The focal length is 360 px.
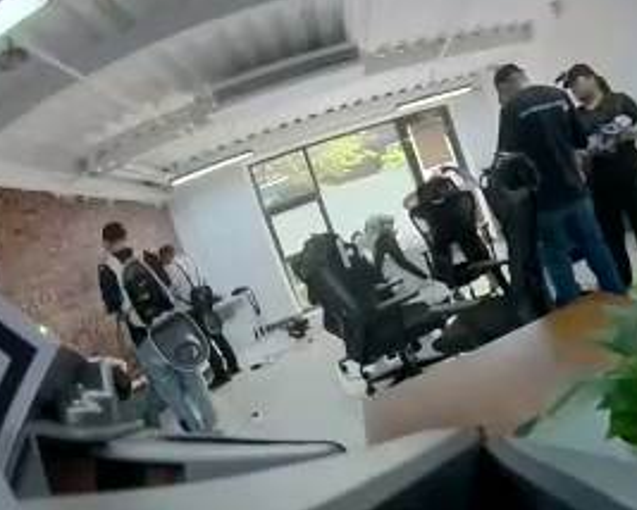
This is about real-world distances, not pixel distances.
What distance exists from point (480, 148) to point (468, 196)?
8.838 feet

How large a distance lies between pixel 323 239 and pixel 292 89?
6.659 feet

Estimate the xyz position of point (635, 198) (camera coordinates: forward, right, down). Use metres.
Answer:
(1.574, 1.866, -0.352)

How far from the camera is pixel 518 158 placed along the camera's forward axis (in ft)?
4.120

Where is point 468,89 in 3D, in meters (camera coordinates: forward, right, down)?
(4.558, 1.985, -2.422)

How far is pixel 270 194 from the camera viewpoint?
536.1cm

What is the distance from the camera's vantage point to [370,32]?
11.187 feet

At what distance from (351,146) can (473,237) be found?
303.0 centimetres

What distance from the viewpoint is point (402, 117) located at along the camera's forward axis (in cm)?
487.6

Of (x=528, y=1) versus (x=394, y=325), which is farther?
(x=528, y=1)

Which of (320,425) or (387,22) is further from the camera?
(387,22)

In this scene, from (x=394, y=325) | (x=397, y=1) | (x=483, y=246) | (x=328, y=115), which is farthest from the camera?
(x=328, y=115)

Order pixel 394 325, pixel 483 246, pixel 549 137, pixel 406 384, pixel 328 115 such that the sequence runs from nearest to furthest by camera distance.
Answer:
pixel 406 384 → pixel 549 137 → pixel 394 325 → pixel 483 246 → pixel 328 115

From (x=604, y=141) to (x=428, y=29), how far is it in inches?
107.59

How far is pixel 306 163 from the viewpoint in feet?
17.113

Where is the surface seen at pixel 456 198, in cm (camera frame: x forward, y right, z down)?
(248.1, 98.0, -41.7)

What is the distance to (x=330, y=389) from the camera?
2.968 metres

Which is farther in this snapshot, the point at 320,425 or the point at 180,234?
the point at 180,234

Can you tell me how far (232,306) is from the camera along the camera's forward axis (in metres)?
5.479

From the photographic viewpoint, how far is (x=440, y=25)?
11.201 ft

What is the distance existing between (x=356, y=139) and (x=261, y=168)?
1407 millimetres

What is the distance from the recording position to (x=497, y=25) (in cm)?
358.9

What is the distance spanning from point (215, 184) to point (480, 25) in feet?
13.885
